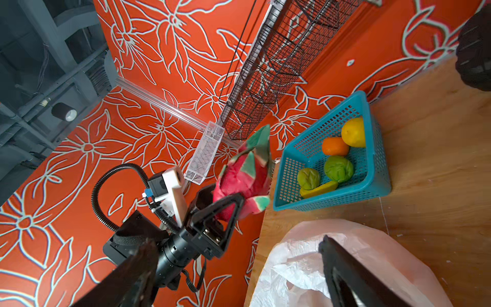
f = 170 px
1. In terms of the image's left and right, which way does the basket @ x=369, y=183 go to reach the dragon fruit @ x=246, y=175?
Left
2. Can you tell me whether moving the gripper 2 in forward would leave its fingertips short of the dragon fruit @ x=246, y=175?
Yep
